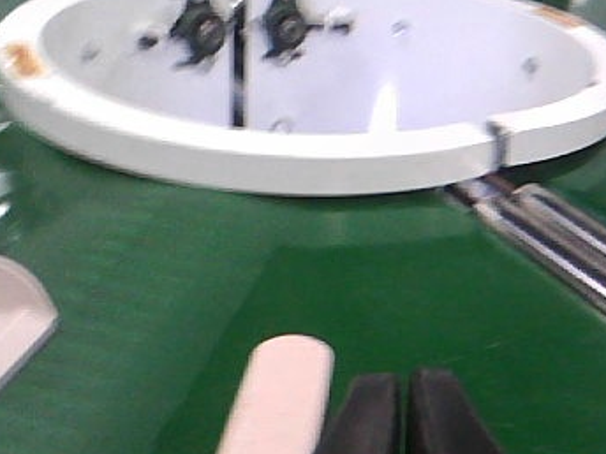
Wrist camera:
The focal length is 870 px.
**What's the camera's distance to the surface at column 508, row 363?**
19.6 in

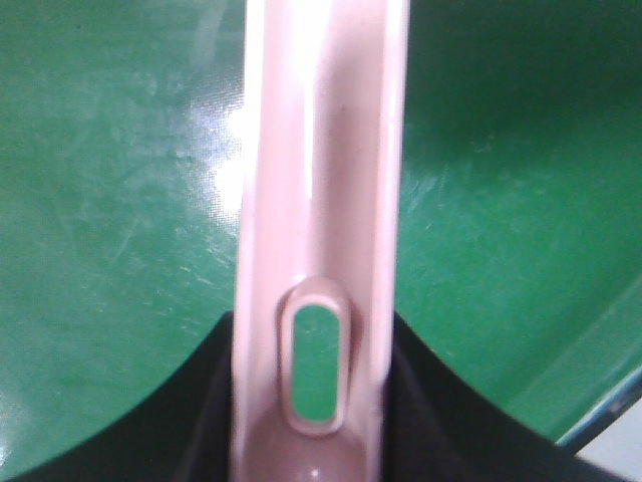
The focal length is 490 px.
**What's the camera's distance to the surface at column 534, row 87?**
6.9 in

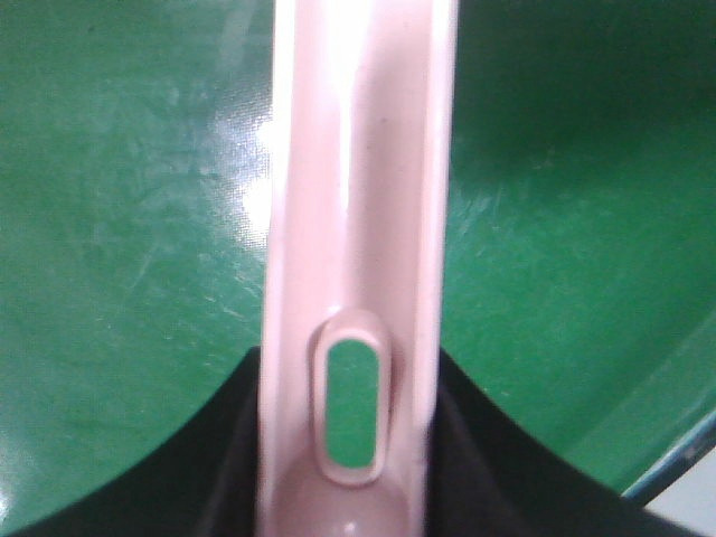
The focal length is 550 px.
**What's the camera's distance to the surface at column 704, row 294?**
7.6 in

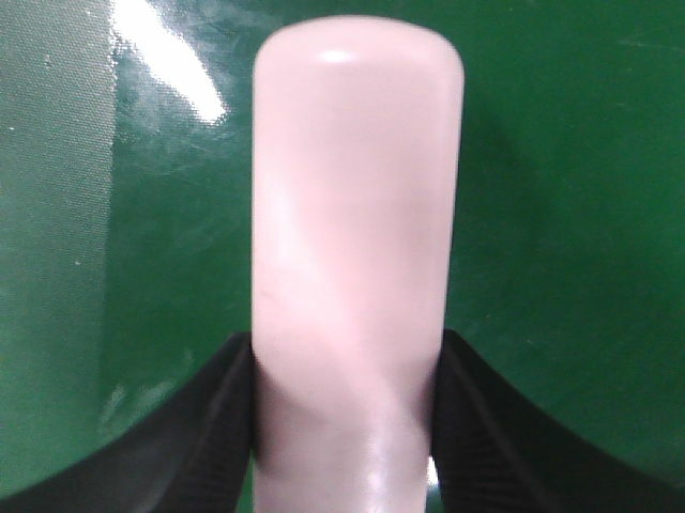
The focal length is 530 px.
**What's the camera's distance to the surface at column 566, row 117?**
8.2 in

